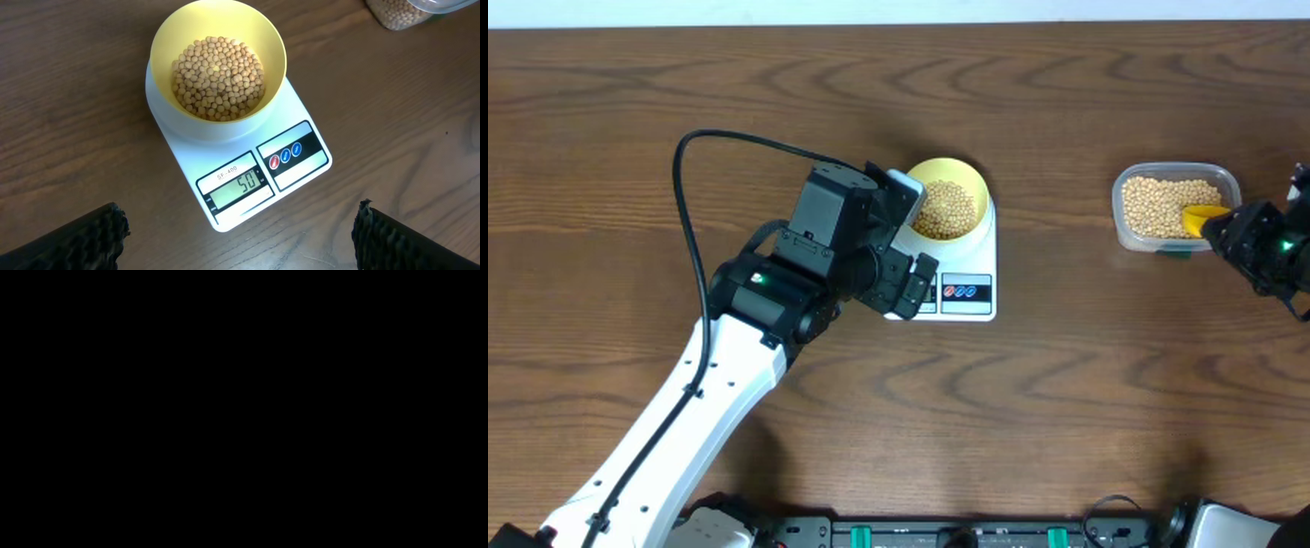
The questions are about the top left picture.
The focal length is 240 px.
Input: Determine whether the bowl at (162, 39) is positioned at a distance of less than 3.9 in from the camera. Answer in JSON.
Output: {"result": false}
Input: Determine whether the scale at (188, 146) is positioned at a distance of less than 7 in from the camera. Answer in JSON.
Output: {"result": false}
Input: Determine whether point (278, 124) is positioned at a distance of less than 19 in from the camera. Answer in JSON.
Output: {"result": true}
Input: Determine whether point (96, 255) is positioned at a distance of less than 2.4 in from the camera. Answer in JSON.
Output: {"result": false}
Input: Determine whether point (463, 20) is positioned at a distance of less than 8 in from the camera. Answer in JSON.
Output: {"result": false}
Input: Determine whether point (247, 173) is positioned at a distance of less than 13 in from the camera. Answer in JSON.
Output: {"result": true}
